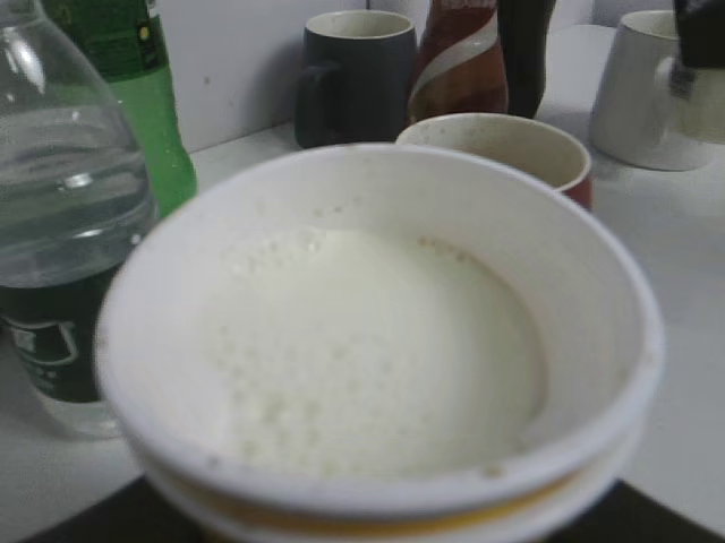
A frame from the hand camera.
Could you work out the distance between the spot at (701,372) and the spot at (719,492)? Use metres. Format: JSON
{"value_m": 0.058}
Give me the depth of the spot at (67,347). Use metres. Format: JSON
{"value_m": 0.176}
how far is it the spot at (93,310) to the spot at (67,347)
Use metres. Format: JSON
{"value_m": 0.017}
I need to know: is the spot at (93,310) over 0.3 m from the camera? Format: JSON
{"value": false}
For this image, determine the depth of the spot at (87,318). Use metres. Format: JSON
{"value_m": 0.172}
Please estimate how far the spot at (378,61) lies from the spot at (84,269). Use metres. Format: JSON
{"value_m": 0.262}
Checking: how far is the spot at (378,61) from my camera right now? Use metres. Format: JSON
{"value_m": 0.371}
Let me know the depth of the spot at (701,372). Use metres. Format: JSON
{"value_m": 0.232}
